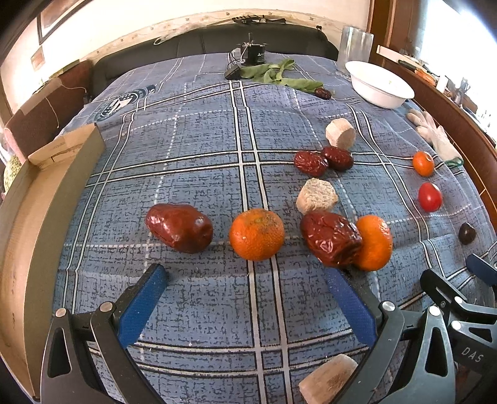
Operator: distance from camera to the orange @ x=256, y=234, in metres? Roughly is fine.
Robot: The depth is 0.10m.
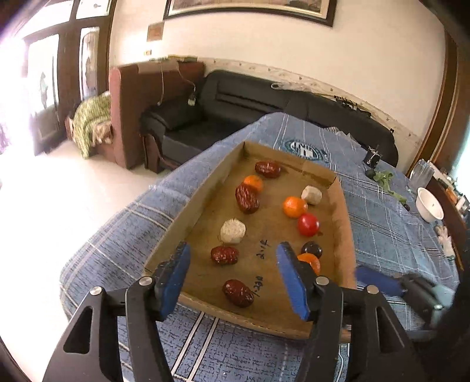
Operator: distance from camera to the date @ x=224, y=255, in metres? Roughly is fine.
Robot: The depth is 0.18m.
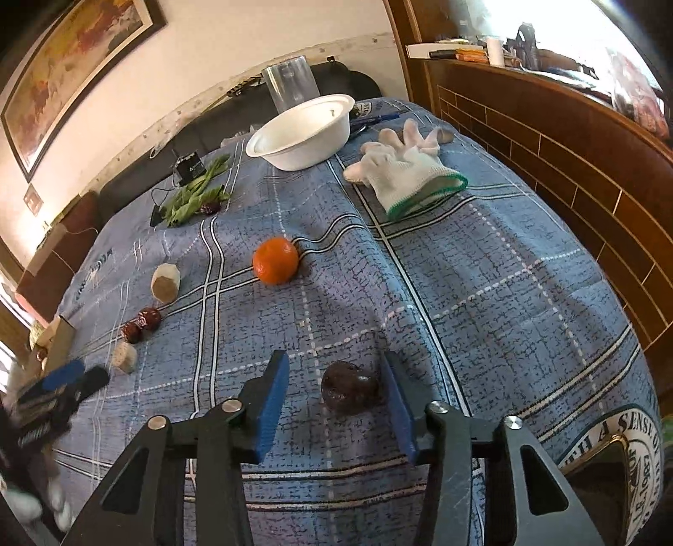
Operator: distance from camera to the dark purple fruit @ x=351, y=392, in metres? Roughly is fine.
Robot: The depth is 0.11m.
